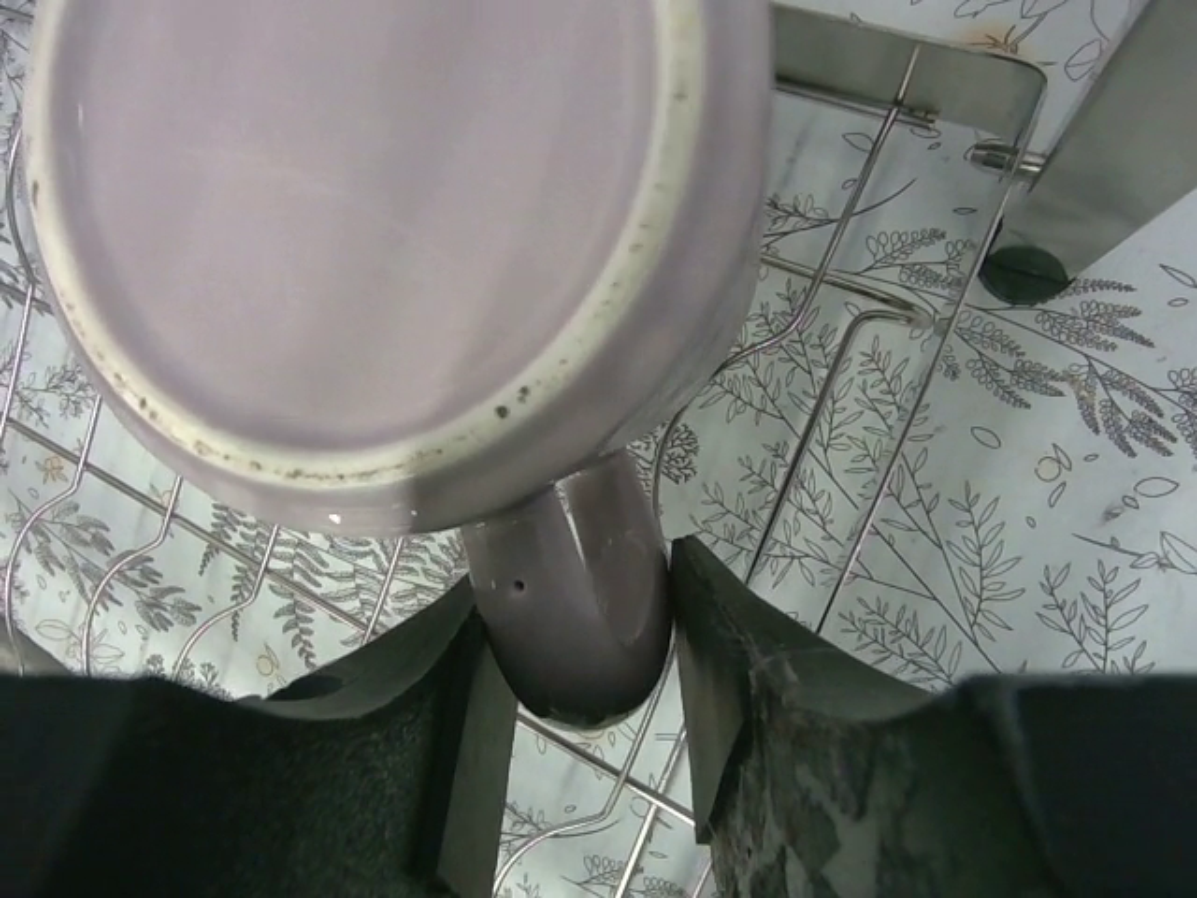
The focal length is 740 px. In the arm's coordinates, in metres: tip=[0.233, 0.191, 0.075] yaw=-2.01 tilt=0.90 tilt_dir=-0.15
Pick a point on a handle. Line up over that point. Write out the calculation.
Handle: pixel (567, 565)
Where the gripper would land: (682, 516)
Gap right in the image: about 0.010 m (as if seen from straight overhead; perspective puts the point's pixel left of the landing spot)
Gap up in the image: about 0.004 m
Image right, in the arm's axes = (cos(yaw), sin(yaw)) = (cos(-2.01), sin(-2.01)) = (-0.425, -0.905)
Image up, in the arm's axes = (-sin(yaw), cos(yaw)) = (0.905, -0.425)
Move = gap right * image right + gap up * image up = 0.010 * (-0.425, -0.905) + 0.004 * (0.905, -0.425) = (-0.001, -0.011) m
Target = tip + move = (0.233, 0.191) + (-0.001, -0.011) = (0.232, 0.180) m
Distance to move = sqrt((-0.001)^2 + (-0.011)^2) = 0.011 m
Lined up already (within 0.02 m)? 0.011 < 0.02, so yes
